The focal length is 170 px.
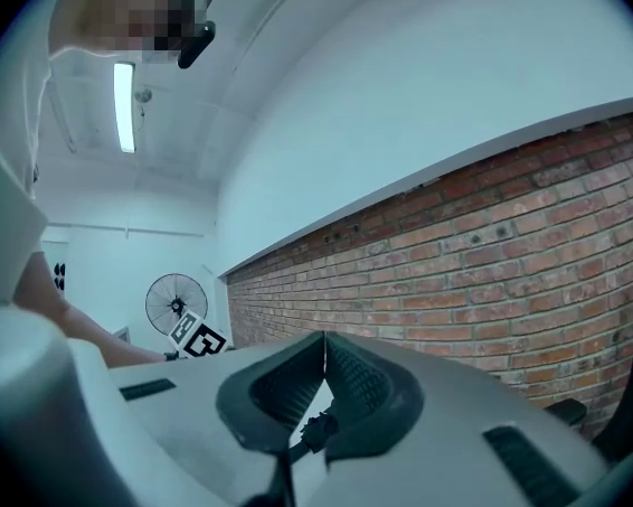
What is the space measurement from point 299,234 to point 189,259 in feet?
7.369

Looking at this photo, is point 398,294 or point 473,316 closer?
point 473,316

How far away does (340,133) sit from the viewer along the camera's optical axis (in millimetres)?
624

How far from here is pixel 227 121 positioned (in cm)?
155.3

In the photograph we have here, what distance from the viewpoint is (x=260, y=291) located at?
147.8 centimetres

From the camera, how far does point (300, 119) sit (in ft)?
2.827

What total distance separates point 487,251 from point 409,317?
13.44 inches

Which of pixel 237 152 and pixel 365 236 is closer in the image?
pixel 365 236

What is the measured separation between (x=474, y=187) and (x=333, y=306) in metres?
0.763

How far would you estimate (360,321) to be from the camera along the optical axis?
70.2 cm

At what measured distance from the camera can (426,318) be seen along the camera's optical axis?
498 mm

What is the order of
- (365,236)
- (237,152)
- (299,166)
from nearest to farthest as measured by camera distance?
(365,236) < (299,166) < (237,152)

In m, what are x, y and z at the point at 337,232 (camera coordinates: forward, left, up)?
(0.823, -0.102, 0.105)

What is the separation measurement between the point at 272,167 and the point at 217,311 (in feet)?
7.222

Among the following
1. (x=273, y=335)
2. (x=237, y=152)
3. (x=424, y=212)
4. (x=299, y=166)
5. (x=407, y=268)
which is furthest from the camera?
(x=237, y=152)

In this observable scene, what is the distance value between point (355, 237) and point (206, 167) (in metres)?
2.712

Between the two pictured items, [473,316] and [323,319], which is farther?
[323,319]

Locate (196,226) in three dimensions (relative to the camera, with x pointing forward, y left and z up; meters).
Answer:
(2.354, 1.892, 0.396)

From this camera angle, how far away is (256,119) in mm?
1510

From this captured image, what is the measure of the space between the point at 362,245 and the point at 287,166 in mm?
653

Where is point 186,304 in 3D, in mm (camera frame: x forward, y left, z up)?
(1748, 1566, -631)

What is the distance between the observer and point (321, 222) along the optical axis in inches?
29.55

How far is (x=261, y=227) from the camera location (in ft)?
3.844
